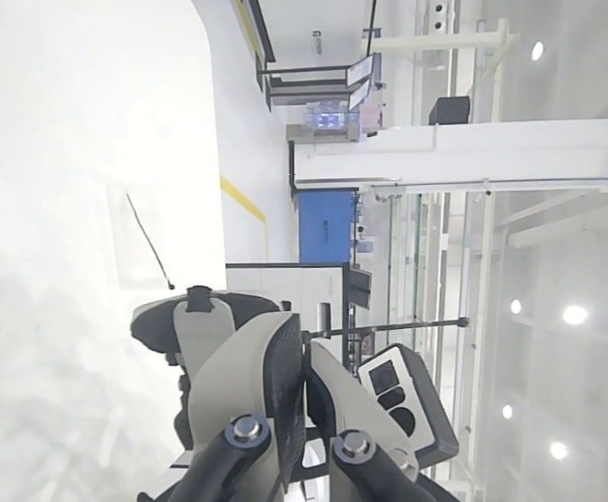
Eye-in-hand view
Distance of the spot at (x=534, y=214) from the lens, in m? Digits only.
4.36
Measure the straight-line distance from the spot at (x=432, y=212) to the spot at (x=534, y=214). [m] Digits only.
1.25
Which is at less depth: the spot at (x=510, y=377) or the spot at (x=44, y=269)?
spot at (x=44, y=269)
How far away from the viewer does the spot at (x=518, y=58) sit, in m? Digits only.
4.41
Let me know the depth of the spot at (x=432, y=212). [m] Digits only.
5.33
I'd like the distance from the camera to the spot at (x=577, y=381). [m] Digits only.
3.43
